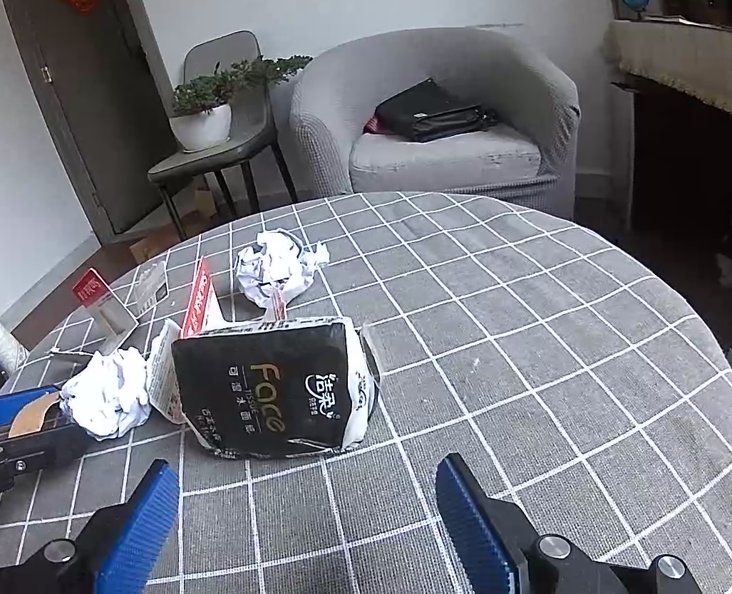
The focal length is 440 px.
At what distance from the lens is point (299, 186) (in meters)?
1.745

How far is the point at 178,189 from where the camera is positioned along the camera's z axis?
8.992ft

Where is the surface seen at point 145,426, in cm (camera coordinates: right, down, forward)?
(-11.5, 6.7, 20.3)

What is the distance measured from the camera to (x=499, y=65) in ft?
3.566

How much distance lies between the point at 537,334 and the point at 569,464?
0.078 meters

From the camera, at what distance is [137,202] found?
2399 mm

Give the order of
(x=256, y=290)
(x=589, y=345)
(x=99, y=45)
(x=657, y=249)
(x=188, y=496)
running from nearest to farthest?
(x=188, y=496), (x=589, y=345), (x=256, y=290), (x=657, y=249), (x=99, y=45)

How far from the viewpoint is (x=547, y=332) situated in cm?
21.2

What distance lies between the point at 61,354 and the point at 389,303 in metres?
0.252

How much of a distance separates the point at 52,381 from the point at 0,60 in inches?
92.85

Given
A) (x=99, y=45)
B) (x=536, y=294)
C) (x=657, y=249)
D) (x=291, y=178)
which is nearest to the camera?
(x=536, y=294)

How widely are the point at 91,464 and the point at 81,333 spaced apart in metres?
0.160

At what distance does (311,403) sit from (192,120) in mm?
1428

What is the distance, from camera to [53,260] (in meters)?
1.875

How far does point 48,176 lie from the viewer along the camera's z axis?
1812mm

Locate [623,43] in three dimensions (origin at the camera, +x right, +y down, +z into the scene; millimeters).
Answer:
(874, -853, 1083)

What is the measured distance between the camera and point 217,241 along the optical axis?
1.281 ft

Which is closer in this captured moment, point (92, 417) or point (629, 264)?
point (92, 417)

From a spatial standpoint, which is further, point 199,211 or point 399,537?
point 199,211

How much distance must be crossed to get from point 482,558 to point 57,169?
256.4 cm

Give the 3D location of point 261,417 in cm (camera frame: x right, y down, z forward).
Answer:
(-4.0, 4.6, 16.1)

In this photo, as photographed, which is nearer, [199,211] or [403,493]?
[403,493]

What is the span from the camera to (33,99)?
1654 mm
